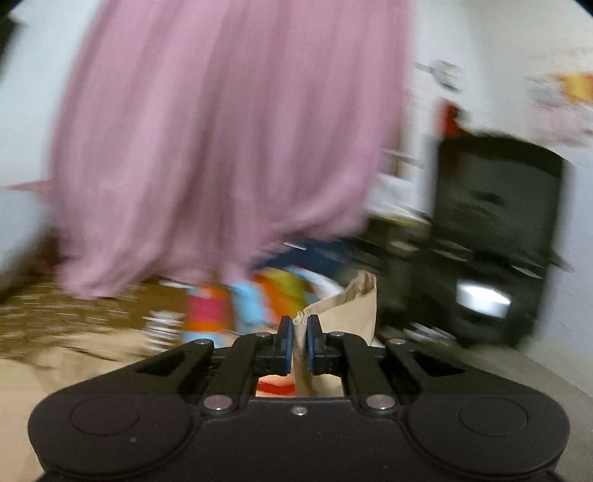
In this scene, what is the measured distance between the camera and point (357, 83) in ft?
4.094

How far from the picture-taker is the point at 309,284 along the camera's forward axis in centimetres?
88.0

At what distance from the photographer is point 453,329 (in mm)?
680

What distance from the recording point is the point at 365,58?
1204mm

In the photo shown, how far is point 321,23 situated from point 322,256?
3.951ft

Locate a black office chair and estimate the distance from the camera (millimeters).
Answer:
(493, 230), 635 millimeters

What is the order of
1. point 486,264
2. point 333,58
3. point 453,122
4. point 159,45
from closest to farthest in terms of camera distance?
1. point 486,264
2. point 159,45
3. point 333,58
4. point 453,122

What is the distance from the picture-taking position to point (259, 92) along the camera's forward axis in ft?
3.591

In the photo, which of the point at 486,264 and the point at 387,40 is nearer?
the point at 486,264

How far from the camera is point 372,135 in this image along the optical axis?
1.328m

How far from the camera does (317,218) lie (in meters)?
1.336

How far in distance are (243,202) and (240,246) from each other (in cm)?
19.6

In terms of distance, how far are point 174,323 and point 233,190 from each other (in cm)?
66.4

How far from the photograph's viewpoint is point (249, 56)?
0.988m

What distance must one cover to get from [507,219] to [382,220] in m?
0.610

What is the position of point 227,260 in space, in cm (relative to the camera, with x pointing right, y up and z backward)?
(-33.1, -2.6, -122.0)

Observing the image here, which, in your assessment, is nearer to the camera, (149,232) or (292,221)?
(149,232)

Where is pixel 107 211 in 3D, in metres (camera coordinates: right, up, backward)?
(-0.780, 0.176, -0.910)
